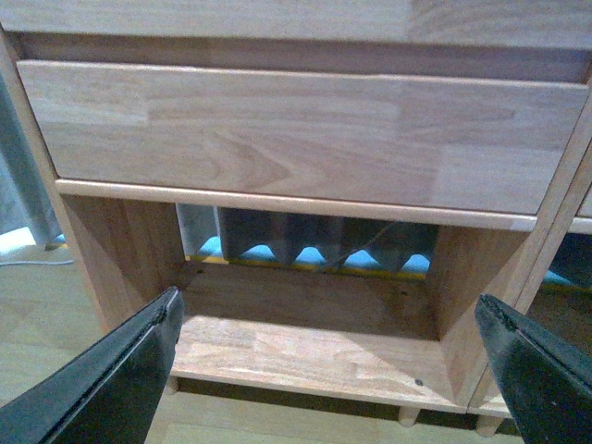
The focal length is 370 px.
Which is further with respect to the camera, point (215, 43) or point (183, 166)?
point (183, 166)

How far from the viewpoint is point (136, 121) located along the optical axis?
0.389 m

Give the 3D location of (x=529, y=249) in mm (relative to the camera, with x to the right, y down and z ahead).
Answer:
(264, 26, 413)

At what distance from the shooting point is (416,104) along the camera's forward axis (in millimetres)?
341

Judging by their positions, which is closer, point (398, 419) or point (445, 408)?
point (445, 408)

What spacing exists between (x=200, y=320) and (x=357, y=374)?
1.059 feet

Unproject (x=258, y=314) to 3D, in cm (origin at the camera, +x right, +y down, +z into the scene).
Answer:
(-7.6, 18.0, 76.0)

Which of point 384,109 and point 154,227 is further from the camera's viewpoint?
point 154,227

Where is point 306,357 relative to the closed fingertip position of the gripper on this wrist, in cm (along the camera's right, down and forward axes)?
(1.1, 21.5, 56.4)

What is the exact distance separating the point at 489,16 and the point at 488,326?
0.310m

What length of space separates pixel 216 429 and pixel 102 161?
1.805 ft

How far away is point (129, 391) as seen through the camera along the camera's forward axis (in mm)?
76

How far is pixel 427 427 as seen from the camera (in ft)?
2.307

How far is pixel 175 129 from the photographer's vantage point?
1.270ft

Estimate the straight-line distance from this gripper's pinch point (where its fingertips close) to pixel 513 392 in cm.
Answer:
4.9

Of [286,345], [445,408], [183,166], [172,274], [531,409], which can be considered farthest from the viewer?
[172,274]

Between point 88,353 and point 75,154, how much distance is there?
424 millimetres

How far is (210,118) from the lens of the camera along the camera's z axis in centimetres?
37.5

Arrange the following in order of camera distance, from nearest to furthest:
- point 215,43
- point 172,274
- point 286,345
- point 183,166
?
point 215,43, point 183,166, point 286,345, point 172,274

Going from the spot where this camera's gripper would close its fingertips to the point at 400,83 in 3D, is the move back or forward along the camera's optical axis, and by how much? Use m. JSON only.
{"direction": "forward", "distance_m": 0.230}

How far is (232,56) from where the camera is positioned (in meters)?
0.350

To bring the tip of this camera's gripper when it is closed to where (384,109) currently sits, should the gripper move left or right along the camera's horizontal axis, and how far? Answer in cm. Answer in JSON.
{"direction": "right", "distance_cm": 7.5}

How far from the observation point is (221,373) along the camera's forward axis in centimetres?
63.7

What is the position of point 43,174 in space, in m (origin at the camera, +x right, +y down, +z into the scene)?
(-0.309, -0.064, 0.449)

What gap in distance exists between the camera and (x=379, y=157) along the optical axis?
37.4 cm

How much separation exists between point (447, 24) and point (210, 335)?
0.622 meters

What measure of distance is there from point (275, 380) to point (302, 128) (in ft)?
1.458
